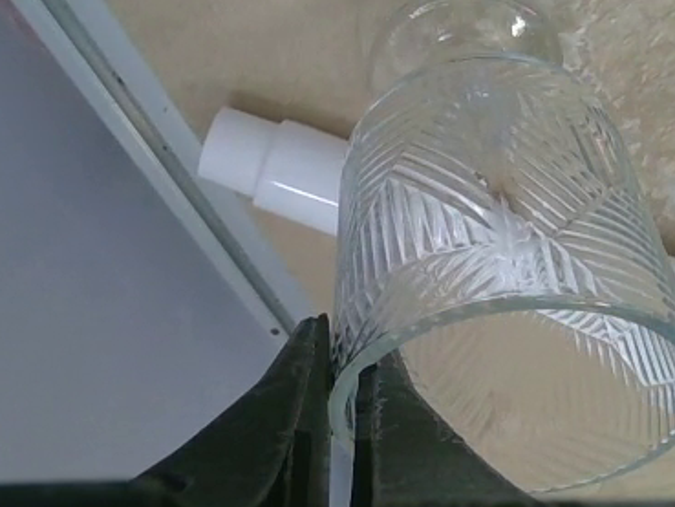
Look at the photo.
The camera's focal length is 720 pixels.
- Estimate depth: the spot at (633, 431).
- 13.8 cm
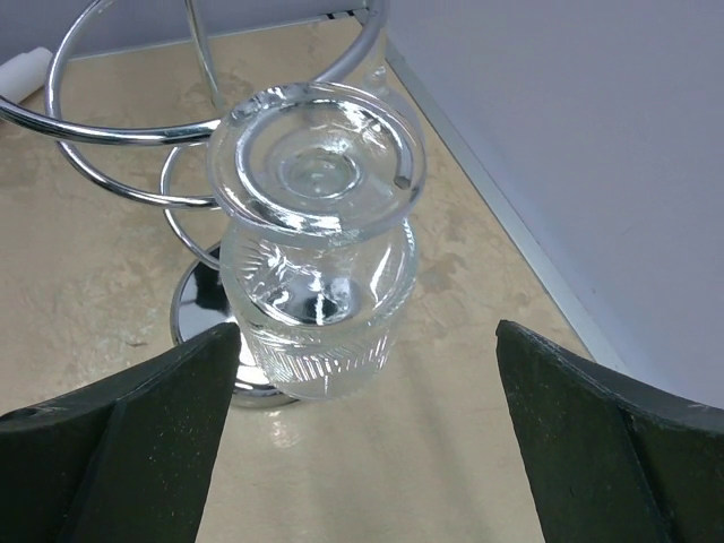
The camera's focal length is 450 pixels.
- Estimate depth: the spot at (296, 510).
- 28.0 cm
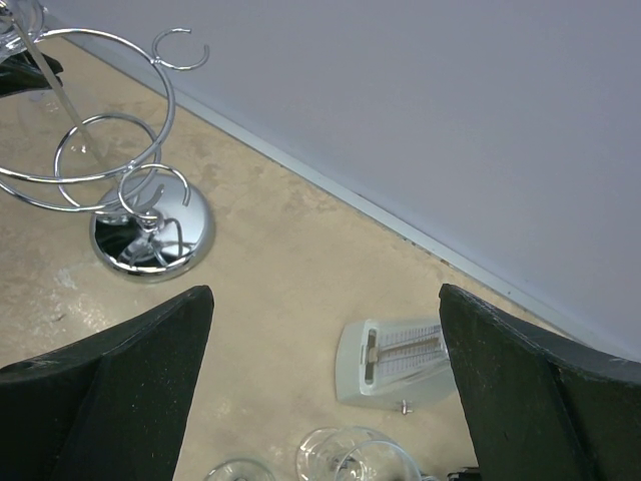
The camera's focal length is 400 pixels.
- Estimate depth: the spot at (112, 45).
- 60.9 cm
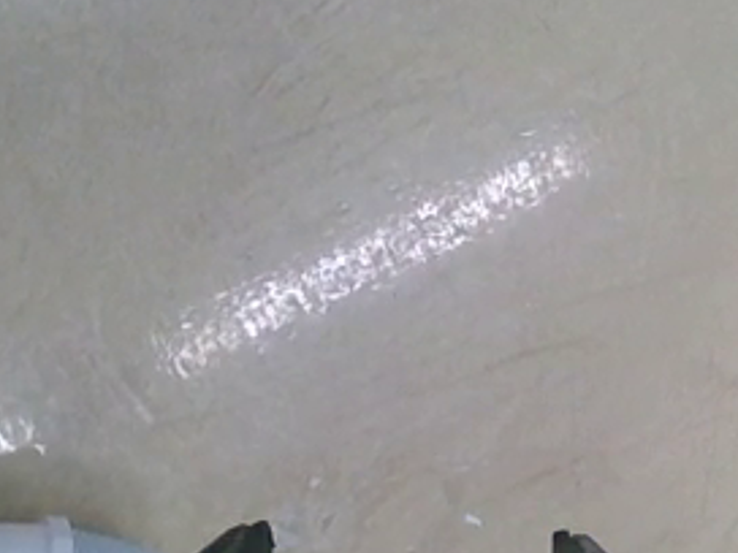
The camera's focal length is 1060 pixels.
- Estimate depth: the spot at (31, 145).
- 26.2 cm
